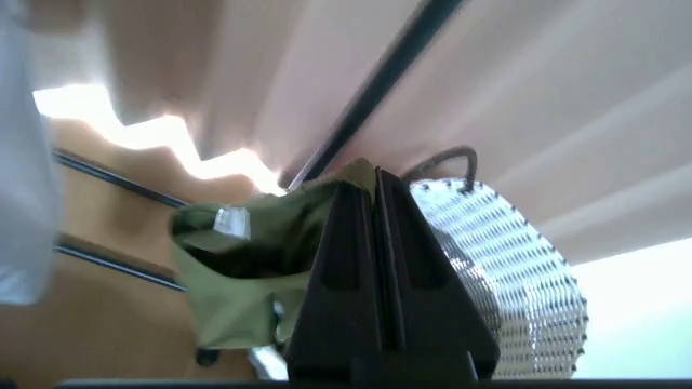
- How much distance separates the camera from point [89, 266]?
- ~62.0 cm
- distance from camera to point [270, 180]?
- ~77.9 cm
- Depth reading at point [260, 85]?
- ~54.1 cm
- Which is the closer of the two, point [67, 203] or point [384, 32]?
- Point [384, 32]
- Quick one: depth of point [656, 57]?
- ~42.9 cm
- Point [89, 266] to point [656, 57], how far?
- ~91.8 cm
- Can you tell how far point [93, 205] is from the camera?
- ~65.8 cm
